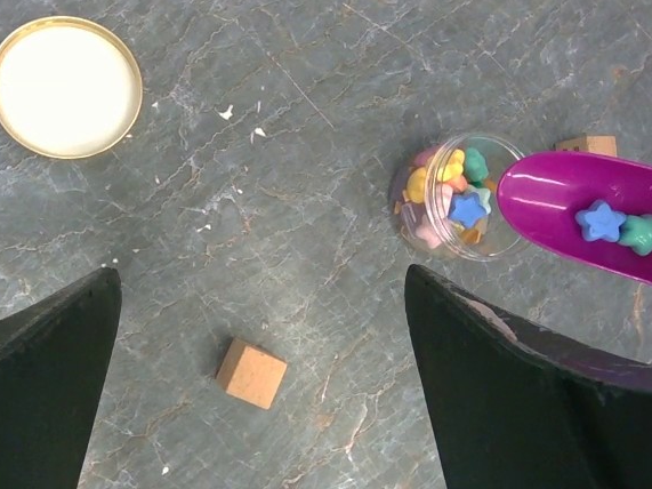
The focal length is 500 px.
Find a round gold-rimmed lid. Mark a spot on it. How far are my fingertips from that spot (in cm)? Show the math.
Where the fingertips would meet: pixel (260, 278), depth ≈ 14.9 cm
Round gold-rimmed lid: pixel (65, 74), depth ≈ 29.7 cm
Forward = object depth - fingertip depth = 29.7 - 14.9 = 14.8 cm
Right of the fingertips ≈ -12.0 cm
Down from the fingertips ≈ -10.4 cm
Straight-line distance = sqrt(forward^2 + right^2 + down^2) = sqrt(14.8^2 + (-12.0)^2 + (-10.4)^2) = 21.7 cm
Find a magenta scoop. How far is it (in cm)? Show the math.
Location: (553, 183)
Edges: (611, 270), (637, 164)
Size in pixels = sqrt((637 - 611)^2 + (270 - 164)^2) = 109 px
Physical size ≈ 5.8 cm
Distance = focal length * physical size / size in pixels = 500 * 5.8 / 109 = 26.6 cm
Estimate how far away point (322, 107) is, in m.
0.347
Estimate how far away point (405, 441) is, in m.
0.349
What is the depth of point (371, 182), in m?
0.354
